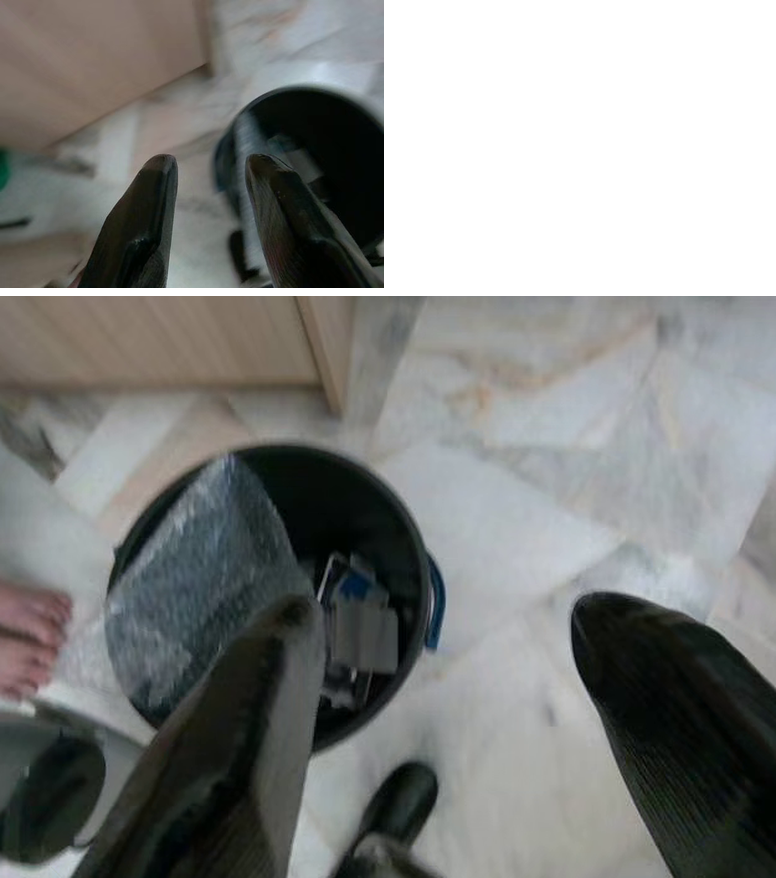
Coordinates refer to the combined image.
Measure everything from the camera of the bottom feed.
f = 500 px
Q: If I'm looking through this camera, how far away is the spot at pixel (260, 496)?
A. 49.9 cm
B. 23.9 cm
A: A
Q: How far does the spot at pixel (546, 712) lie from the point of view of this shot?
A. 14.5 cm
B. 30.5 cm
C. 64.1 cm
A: C
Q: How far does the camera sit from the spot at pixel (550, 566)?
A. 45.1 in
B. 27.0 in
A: B
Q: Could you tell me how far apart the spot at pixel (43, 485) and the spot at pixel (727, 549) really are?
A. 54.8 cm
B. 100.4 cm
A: B
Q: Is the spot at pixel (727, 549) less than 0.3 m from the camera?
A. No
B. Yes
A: A
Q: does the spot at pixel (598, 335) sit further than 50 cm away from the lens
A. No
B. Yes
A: B
